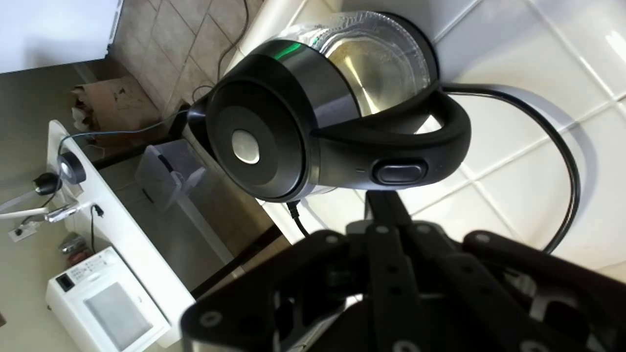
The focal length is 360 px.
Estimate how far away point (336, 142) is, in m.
0.239
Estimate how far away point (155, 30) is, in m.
2.141
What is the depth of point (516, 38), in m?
0.353
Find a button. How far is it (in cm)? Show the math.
Pixel: (392, 172)
Endpoints: (374, 173), (425, 173)
Span in the image = 425 - 374 = 51 px
Real span ≈ 3.5 cm
Distance = focal length × real span / span in the image = 360 × 3.5 / 51 = 24.7 cm
